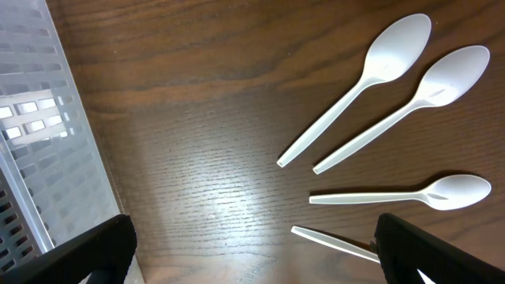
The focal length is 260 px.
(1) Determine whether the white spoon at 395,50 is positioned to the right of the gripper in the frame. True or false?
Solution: True
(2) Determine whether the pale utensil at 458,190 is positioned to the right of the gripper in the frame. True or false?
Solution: True
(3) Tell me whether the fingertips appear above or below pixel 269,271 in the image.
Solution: Above
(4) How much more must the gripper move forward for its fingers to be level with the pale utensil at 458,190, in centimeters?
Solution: 12.5
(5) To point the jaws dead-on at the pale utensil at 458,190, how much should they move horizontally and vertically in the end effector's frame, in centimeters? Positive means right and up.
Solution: [19.3, -6.9]
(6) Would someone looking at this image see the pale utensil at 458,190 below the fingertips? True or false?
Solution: False
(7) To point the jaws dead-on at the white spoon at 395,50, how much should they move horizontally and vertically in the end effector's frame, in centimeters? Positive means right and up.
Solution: [11.5, 5.2]
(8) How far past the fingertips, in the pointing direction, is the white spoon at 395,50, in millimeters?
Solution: 143
